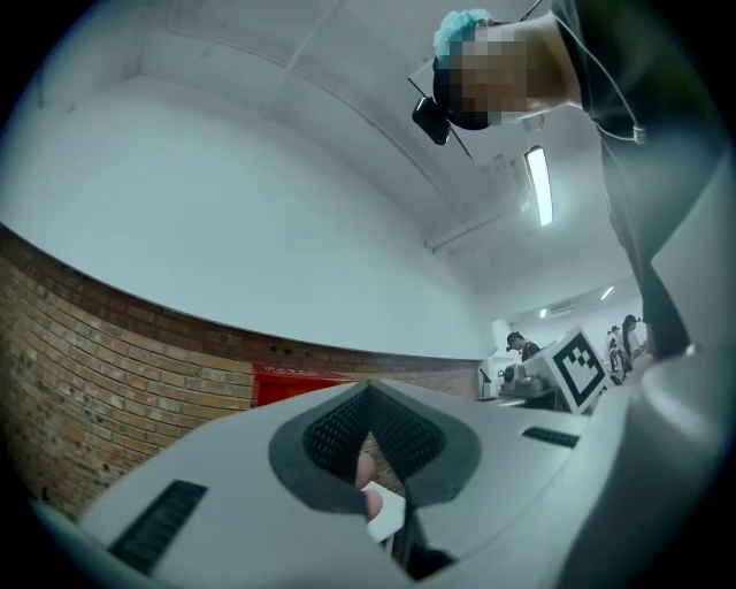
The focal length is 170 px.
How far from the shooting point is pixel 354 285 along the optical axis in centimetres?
113.2

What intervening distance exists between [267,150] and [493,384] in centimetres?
431.9

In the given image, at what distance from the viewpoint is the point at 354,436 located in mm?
81

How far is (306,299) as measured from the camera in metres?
0.879

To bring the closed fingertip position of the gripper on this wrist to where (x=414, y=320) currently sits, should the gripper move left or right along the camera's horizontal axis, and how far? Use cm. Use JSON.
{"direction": "right", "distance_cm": 41.4}

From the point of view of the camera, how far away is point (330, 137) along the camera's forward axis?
129.4 cm

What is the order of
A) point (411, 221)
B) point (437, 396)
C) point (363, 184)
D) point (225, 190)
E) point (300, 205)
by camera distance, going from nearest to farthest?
point (437, 396)
point (225, 190)
point (300, 205)
point (363, 184)
point (411, 221)

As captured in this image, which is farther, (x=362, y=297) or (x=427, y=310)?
(x=427, y=310)

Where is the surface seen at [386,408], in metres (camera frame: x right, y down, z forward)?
(0.011, 0.063, 0.085)

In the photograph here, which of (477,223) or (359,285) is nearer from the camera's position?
(359,285)

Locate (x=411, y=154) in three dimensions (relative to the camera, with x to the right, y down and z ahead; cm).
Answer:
(45.5, -142.7, 144.1)

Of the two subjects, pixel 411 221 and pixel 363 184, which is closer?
pixel 363 184

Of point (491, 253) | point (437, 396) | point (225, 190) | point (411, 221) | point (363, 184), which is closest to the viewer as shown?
point (437, 396)

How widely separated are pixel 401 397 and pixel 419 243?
85.24 inches

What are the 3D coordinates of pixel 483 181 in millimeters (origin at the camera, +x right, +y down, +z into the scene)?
(1420, -1384, 1633)

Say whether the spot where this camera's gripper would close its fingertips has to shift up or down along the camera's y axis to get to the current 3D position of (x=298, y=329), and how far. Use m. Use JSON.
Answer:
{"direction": "down", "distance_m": 0.115}

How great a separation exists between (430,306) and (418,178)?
56.34 inches

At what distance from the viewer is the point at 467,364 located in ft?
7.829

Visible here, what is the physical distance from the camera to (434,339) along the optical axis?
5.258 feet

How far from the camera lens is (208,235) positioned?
0.617 metres

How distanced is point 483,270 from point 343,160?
3.160 meters

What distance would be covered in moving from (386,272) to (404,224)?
861 mm

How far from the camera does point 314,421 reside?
0.061 m

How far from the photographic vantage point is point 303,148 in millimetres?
1191

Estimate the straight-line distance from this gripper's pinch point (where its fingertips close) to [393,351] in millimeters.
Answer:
1150

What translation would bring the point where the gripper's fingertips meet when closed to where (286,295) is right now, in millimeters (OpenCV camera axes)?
(-402, -54, 706)

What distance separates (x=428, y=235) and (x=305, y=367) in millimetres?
2267
